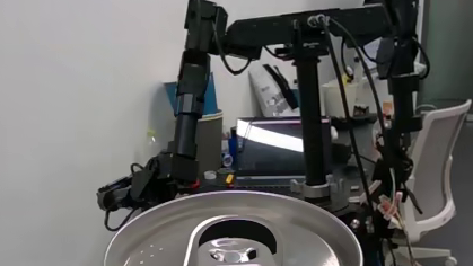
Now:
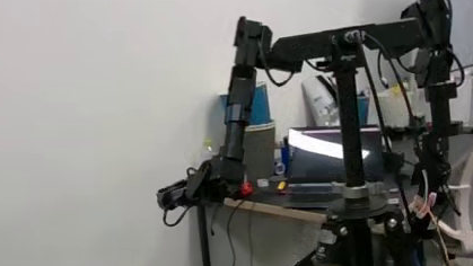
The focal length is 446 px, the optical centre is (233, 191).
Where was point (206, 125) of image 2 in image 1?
[149, 115]
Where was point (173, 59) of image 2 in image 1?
[113, 43]
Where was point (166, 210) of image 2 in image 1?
[108, 212]
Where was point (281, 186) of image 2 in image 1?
[229, 179]
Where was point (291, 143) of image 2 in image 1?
[240, 134]
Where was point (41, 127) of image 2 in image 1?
out of view
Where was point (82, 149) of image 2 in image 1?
[13, 141]
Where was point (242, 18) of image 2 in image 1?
out of view
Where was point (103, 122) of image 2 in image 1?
[36, 111]
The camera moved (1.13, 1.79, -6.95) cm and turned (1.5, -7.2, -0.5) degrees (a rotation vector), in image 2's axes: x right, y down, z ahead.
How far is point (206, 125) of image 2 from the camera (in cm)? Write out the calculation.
In image 1: (149, 115)
Lens distortion: small
With the camera's turn undone = (149, 115) rotated by (-1.5, 7.2, 0.5) degrees = (207, 128)
Disparity in y = 128 - 125 = 3 px, too small to triangulate
Depth ≈ 182.4 cm
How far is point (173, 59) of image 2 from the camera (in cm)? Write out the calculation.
In image 1: (113, 43)
Lens distortion: small
With the camera's turn undone = (113, 43) rotated by (-1.5, 7.2, 0.5) degrees = (173, 59)
Disparity in x = 173 - 173 = 0 px, too small to triangulate
Depth ≈ 165.2 cm
